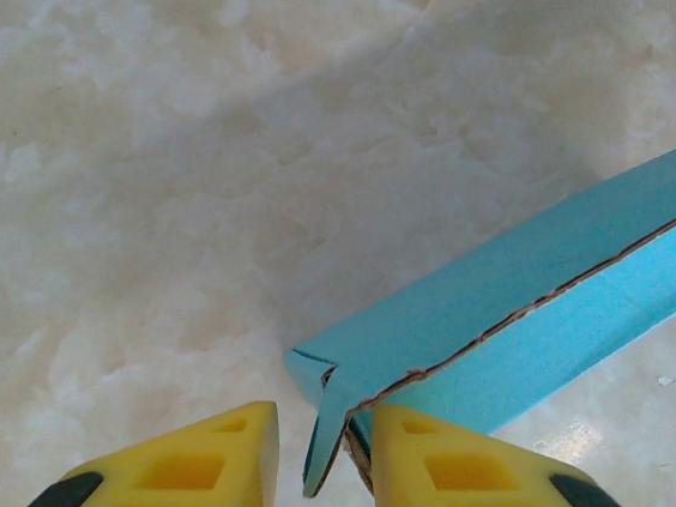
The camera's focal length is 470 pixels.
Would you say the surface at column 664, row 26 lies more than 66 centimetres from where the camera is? no
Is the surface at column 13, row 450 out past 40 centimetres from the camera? no
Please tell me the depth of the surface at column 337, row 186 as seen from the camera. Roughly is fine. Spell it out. twenty-four centimetres
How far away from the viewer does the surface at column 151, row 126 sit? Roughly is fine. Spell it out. twenty-three centimetres
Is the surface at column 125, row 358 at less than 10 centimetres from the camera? no
